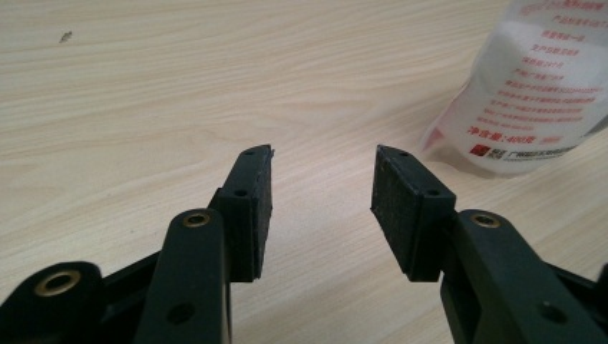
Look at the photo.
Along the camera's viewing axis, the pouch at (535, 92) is 5.7 inches out.
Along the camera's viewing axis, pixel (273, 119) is 8.2 inches out.
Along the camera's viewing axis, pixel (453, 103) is 6.6 inches out.
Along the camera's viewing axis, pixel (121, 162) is 6.8 inches out.
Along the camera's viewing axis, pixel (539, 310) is 2.0 inches out.
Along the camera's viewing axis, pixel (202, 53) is 9.5 inches out.
